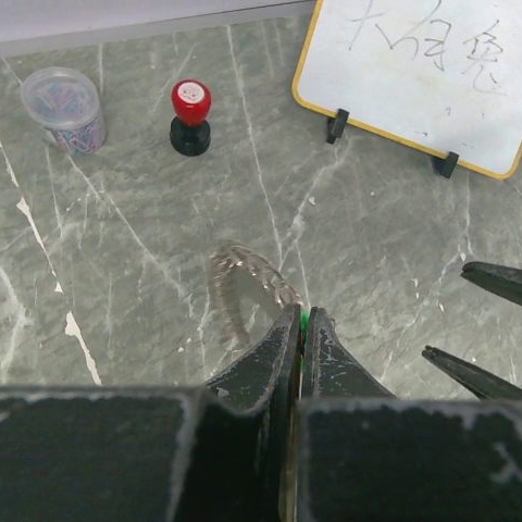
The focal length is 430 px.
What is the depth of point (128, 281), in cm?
38.7
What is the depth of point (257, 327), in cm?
41.0
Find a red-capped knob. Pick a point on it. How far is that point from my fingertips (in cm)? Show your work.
Where the fingertips would meet: at (329, 317), depth ≈ 14.9 cm
Red-capped knob: at (190, 97), depth ≈ 38.5 cm
Forward = object depth - fingertip depth = 38.5 - 14.9 = 23.6 cm
Right of the fingertips ≈ -12.4 cm
Down from the fingertips ≈ -17.0 cm
Total distance = √(forward² + right² + down²) = √(23.6² + (-12.4)² + (-17.0)²) = 31.6 cm
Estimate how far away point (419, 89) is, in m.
0.500
